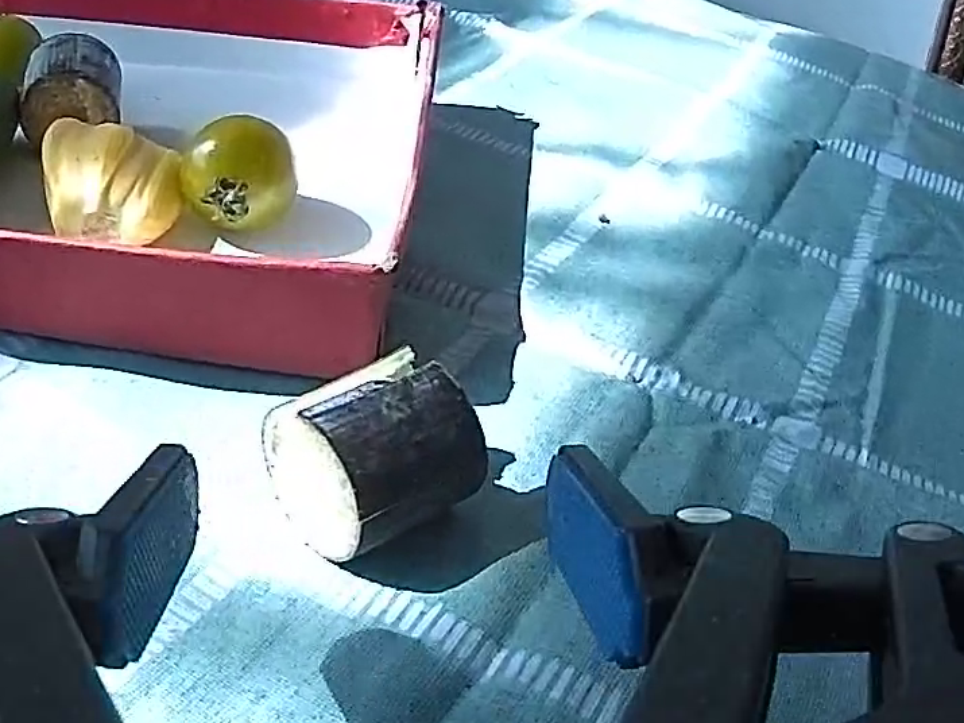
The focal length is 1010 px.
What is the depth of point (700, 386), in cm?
25.9
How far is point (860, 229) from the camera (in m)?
0.347
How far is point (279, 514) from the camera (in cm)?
21.1
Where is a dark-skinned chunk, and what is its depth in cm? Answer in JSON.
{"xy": [378, 453], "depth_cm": 18.7}
